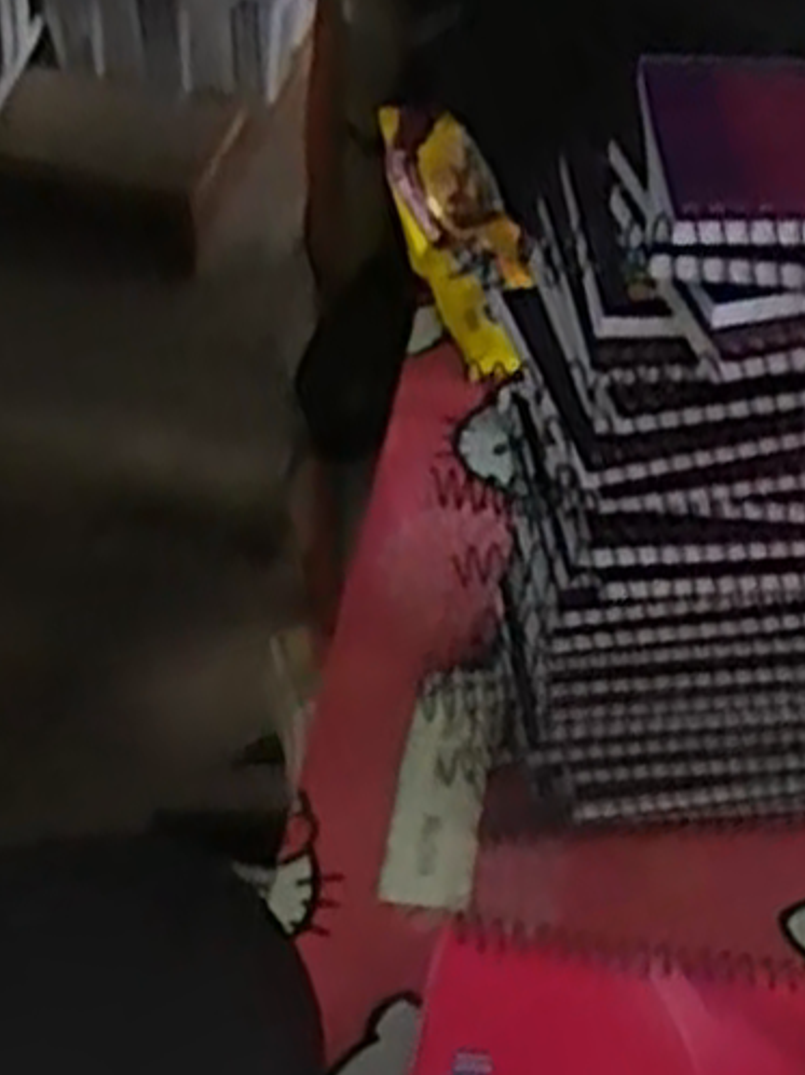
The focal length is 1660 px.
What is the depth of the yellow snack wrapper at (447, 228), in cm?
76.9
